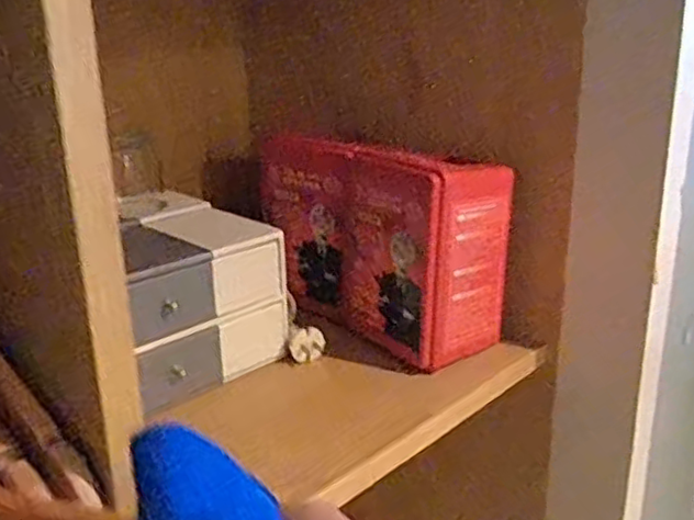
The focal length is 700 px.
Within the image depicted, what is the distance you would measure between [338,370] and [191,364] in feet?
0.46

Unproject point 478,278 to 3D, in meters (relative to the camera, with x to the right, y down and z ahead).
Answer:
(0.119, 0.016, 0.634)

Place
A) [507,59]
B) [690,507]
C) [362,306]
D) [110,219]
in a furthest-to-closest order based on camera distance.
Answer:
[690,507]
[362,306]
[507,59]
[110,219]

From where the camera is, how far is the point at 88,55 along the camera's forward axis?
0.32 meters

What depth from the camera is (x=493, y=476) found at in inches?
30.05

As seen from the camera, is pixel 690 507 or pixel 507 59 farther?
pixel 690 507

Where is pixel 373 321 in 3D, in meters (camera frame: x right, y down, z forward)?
(0.026, 0.060, 0.684)

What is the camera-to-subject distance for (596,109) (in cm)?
62.9

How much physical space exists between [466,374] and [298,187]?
10.07 inches

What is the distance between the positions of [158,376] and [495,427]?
360 millimetres

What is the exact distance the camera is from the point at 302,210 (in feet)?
2.42

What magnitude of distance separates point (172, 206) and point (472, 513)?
0.46 metres

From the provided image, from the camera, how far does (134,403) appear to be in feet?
1.23

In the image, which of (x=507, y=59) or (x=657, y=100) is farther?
(x=507, y=59)

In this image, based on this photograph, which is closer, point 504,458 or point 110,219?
point 110,219

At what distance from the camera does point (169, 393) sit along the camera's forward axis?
1.949 ft

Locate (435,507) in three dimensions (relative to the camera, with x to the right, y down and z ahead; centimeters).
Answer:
(9.8, 27.3, 78.3)

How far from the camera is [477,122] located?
685 mm

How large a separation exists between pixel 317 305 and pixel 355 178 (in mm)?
154

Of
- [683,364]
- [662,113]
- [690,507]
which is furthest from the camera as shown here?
[690,507]

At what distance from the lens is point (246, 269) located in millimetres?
628

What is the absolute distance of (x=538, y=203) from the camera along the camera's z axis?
2.169 feet

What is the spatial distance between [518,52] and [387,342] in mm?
294
